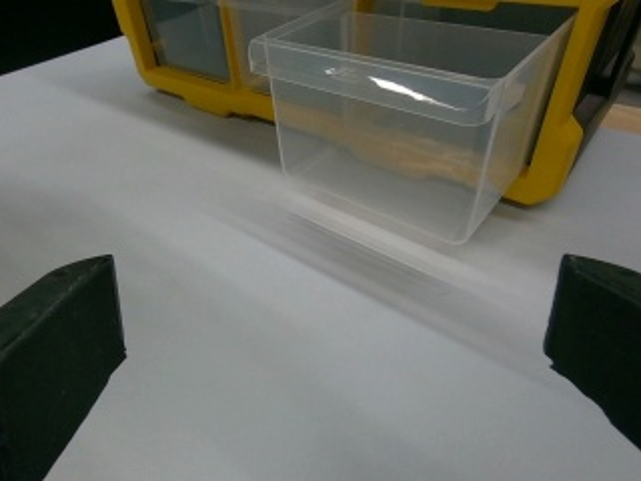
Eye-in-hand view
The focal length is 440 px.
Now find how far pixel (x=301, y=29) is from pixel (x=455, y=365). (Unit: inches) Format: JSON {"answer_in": 7.1}
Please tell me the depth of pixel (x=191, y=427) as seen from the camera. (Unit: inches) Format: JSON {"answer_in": 6.6}
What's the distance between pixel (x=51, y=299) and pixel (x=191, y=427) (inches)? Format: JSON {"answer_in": 4.6}
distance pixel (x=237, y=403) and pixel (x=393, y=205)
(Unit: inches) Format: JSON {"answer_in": 4.7}
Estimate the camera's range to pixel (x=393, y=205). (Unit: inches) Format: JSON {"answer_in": 8.7}
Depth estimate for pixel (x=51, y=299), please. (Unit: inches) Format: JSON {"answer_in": 2.7}
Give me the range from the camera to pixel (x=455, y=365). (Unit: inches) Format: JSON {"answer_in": 7.3}
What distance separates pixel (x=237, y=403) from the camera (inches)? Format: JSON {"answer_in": 6.9}
